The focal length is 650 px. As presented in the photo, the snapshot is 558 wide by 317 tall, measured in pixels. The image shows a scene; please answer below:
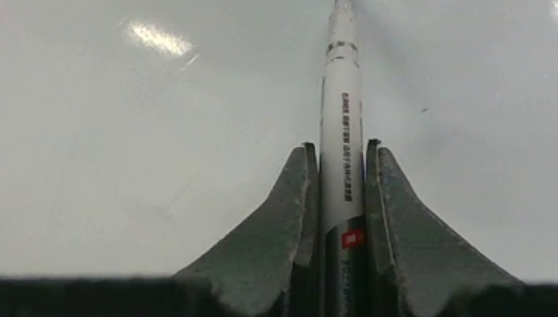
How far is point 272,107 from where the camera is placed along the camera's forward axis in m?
0.209

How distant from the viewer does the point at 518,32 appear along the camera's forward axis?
175 mm

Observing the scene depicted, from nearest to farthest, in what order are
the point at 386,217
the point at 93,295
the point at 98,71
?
the point at 93,295
the point at 386,217
the point at 98,71

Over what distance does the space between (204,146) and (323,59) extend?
0.176 feet

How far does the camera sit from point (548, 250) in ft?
0.678

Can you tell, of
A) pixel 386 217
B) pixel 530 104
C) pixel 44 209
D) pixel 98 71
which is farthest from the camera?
pixel 44 209

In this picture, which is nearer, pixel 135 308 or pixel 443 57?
pixel 135 308

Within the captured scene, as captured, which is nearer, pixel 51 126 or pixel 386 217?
pixel 386 217

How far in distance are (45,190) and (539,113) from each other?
0.179 metres

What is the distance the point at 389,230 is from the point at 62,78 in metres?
0.162

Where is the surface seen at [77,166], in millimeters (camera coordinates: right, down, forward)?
(-71, 2, 244)

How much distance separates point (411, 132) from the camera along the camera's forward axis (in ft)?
0.655

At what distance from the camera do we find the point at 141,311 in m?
0.038

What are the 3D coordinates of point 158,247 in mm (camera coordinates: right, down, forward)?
(-44, 32, 254)

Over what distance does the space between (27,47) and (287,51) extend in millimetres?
90

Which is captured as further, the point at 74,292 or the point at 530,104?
the point at 530,104

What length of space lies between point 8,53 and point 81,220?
68 mm

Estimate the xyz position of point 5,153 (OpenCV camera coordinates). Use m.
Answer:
(-0.099, -0.003, 0.251)

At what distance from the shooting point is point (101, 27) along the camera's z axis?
212 millimetres

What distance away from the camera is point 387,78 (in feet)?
0.635

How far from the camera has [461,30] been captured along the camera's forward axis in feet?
0.590

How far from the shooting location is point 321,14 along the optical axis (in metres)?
0.189

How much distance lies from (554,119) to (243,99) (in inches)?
3.80
